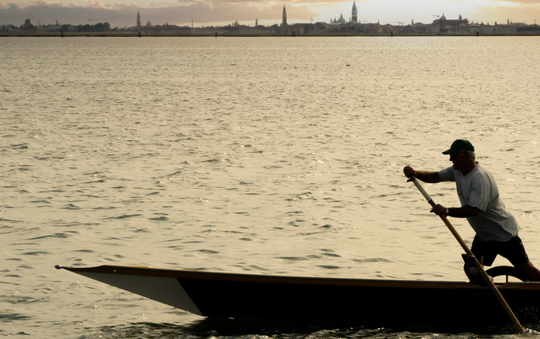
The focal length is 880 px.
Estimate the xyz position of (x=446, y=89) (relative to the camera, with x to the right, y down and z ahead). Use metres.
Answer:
(13.84, -6.24, 67.79)

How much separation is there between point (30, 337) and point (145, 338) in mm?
1458

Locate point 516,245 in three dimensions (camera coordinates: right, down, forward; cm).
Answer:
(334, 104, 1160)

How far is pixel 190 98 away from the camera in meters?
58.2

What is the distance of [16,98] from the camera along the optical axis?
57.6m

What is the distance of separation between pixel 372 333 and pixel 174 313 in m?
3.06

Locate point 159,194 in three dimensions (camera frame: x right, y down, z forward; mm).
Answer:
(-2682, 608, 22028)

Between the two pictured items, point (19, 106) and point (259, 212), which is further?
point (19, 106)

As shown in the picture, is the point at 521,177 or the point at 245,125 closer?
the point at 521,177

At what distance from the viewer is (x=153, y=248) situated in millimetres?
16428

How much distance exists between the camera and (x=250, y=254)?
1590 cm

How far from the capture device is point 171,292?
1170 centimetres

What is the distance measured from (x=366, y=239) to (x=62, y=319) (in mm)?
6467

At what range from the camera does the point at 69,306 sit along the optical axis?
13.2 m

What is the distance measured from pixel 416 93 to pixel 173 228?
155 feet

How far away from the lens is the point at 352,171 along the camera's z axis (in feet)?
84.0

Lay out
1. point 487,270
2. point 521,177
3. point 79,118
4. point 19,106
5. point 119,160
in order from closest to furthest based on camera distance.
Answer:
point 487,270
point 521,177
point 119,160
point 79,118
point 19,106

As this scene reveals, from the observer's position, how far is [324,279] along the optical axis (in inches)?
438

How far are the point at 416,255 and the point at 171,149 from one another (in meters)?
16.4

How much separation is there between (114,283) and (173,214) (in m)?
7.92

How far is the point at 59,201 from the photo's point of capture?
21225 mm

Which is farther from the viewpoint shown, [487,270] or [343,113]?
[343,113]

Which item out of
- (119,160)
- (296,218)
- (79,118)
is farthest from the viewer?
(79,118)
